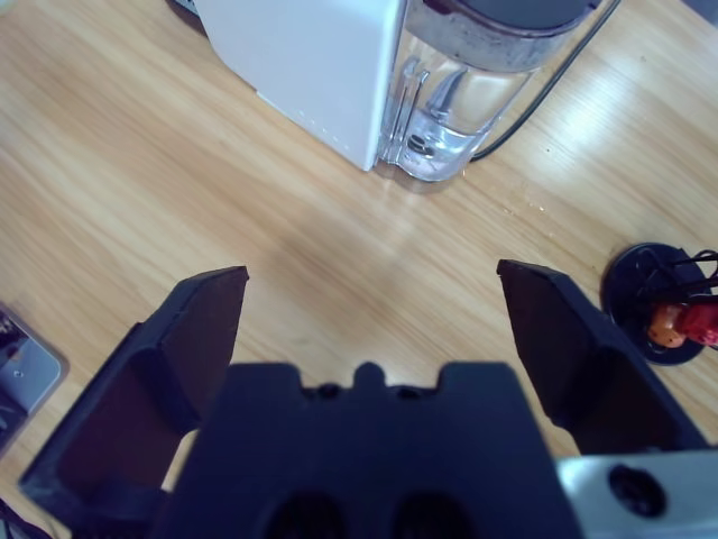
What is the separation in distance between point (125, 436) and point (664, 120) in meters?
0.489

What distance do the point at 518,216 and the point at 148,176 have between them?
0.327 meters

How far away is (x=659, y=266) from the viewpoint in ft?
0.964

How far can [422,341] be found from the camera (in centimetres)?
27.9

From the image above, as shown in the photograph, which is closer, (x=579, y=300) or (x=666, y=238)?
(x=579, y=300)

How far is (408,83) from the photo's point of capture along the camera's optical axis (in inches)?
7.47

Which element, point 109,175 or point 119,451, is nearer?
point 119,451

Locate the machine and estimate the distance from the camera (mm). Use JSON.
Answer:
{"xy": [314, 55], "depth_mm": 208}

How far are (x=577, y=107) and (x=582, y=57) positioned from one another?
62 mm

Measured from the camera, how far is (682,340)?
25.1 cm

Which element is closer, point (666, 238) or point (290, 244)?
point (290, 244)

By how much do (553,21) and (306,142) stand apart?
0.210m

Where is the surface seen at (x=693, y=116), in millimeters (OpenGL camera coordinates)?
(346, 180, -340)

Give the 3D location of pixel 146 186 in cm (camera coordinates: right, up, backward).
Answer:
(-18.8, 8.3, -28.0)

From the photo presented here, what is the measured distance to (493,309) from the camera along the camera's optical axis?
0.288 metres

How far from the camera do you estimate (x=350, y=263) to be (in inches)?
11.21

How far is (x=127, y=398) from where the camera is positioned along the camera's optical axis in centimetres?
6.6

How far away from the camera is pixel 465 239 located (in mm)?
297
